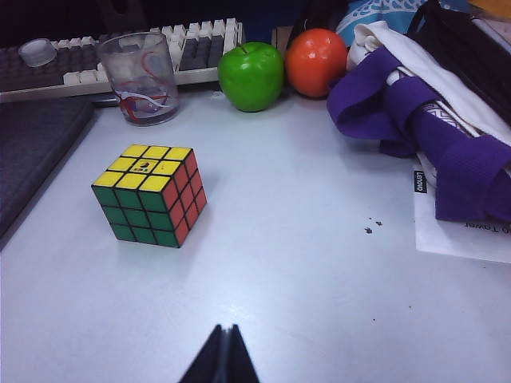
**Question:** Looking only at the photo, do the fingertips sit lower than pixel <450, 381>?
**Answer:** no

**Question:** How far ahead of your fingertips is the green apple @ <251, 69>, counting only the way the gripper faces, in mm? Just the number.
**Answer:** 356

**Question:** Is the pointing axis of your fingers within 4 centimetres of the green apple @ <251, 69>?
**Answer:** yes

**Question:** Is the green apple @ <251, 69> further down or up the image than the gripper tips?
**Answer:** up

